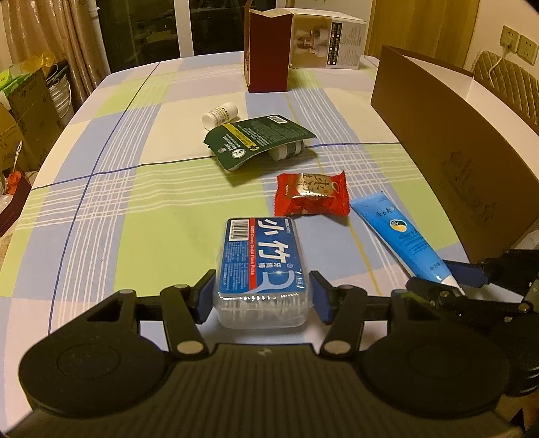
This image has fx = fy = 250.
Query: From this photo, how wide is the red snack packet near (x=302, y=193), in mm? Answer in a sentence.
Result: The red snack packet near (x=302, y=193) is roughly 37mm across.
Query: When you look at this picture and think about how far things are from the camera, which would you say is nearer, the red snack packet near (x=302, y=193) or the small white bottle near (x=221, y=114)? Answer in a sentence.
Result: Checking the red snack packet near (x=302, y=193) against the small white bottle near (x=221, y=114), the one with less depth is the red snack packet.
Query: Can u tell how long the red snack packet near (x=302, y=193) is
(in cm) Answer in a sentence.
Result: At full length, the red snack packet near (x=302, y=193) measures close to 6.6cm.
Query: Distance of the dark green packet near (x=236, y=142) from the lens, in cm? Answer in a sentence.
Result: Along the camera's viewing axis, the dark green packet near (x=236, y=142) is 26.1cm out.
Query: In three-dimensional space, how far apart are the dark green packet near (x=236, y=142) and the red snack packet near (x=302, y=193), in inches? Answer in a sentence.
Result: Going straight from the dark green packet near (x=236, y=142) to the red snack packet near (x=302, y=193) covers 3.8in.
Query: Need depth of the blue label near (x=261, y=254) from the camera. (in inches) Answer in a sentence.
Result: The blue label near (x=261, y=254) appears at a camera distance of 5.9in.
